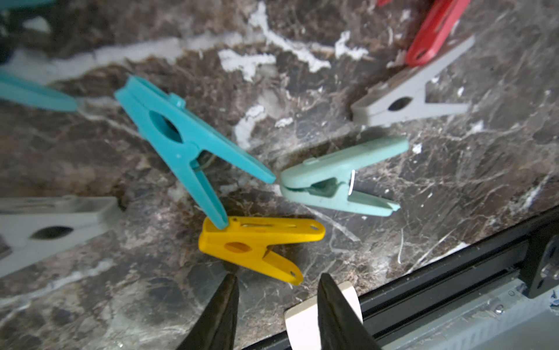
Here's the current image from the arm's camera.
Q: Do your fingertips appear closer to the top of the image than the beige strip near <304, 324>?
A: yes
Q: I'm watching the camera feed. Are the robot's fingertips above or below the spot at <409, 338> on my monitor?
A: above
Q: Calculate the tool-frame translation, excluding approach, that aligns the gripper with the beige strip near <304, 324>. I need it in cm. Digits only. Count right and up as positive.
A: [1.7, -4.3]
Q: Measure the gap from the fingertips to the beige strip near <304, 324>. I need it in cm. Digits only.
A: 4.7
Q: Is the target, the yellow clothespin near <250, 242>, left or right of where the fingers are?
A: left
